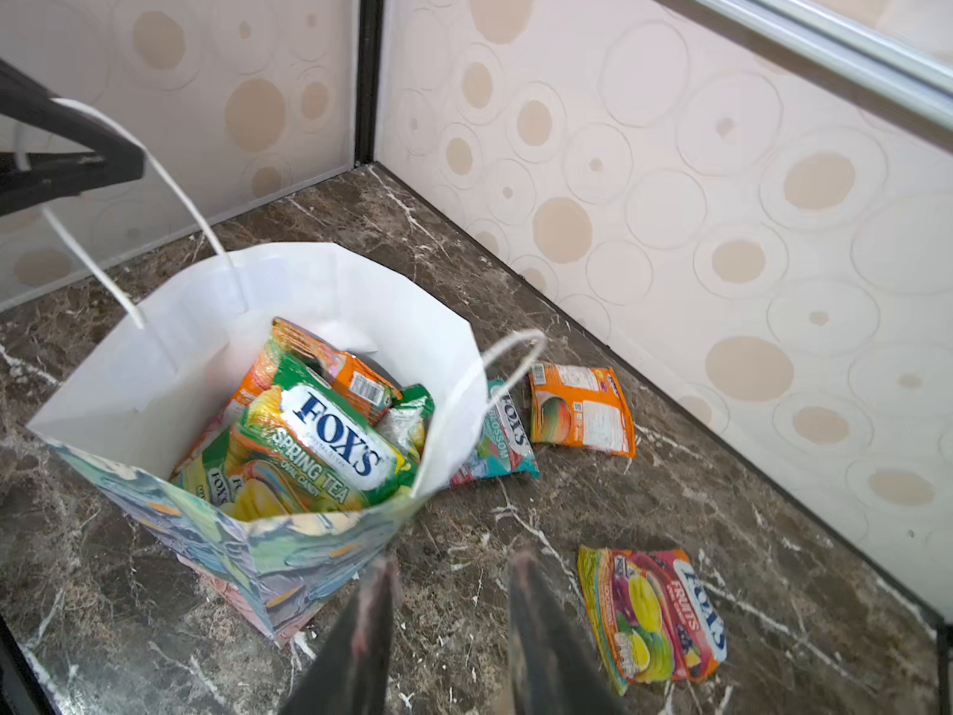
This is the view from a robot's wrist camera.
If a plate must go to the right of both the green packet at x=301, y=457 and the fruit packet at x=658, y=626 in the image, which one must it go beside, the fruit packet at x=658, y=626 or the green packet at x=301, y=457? the fruit packet
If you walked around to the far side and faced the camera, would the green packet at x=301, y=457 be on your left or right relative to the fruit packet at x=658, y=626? right
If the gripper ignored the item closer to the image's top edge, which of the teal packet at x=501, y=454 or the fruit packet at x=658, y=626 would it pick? the fruit packet
